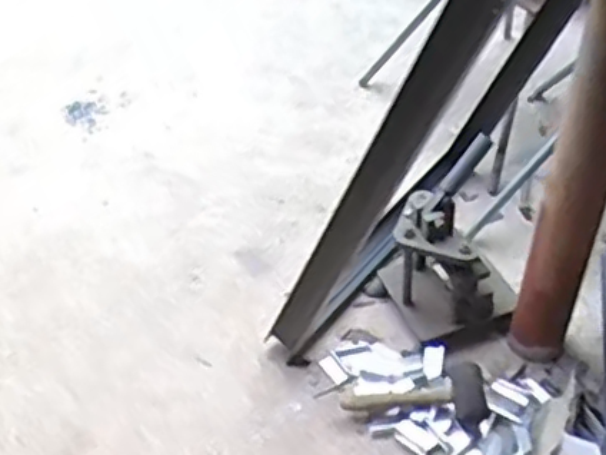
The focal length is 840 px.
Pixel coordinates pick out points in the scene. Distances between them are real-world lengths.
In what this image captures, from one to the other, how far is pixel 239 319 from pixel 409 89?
0.837 m

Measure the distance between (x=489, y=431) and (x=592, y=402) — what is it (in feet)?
0.660

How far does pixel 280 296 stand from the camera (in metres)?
1.758

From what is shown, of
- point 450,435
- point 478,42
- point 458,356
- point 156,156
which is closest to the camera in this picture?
point 478,42

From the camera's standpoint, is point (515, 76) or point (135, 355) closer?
point (135, 355)

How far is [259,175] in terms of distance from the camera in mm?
2228

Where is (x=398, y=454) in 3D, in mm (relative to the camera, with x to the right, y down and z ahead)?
(175, 418, 1543)

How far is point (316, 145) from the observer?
229.9 cm

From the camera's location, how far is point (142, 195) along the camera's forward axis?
7.047ft

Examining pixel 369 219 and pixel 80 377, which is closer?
pixel 369 219

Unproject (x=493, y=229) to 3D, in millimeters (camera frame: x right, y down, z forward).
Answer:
(493, 6, 2159)

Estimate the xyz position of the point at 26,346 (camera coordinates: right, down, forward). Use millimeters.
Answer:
(-586, 253, 1780)

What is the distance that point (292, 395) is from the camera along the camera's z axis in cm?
166.2

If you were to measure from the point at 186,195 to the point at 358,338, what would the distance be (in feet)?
2.166

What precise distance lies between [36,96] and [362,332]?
4.209ft

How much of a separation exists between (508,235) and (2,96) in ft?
4.901

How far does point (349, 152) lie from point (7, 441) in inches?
44.24

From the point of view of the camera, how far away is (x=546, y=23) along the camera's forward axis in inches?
75.34

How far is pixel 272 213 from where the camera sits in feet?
6.863

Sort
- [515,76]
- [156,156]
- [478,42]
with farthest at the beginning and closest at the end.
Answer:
[156,156]
[515,76]
[478,42]

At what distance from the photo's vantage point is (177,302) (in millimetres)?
1868

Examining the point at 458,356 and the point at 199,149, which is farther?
the point at 199,149

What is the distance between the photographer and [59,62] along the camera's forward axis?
262.4cm
